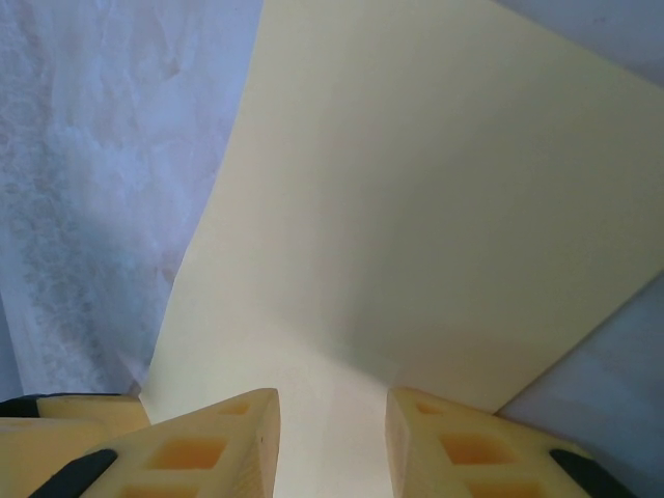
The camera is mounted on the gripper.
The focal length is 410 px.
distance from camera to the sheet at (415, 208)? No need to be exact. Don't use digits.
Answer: seventy-nine millimetres
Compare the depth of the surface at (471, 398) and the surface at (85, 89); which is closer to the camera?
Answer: the surface at (471, 398)
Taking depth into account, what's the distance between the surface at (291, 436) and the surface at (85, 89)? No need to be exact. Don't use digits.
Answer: one hundred seventy millimetres
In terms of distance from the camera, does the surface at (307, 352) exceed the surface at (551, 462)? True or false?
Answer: true
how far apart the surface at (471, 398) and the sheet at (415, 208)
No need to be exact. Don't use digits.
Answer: thirty-nine millimetres
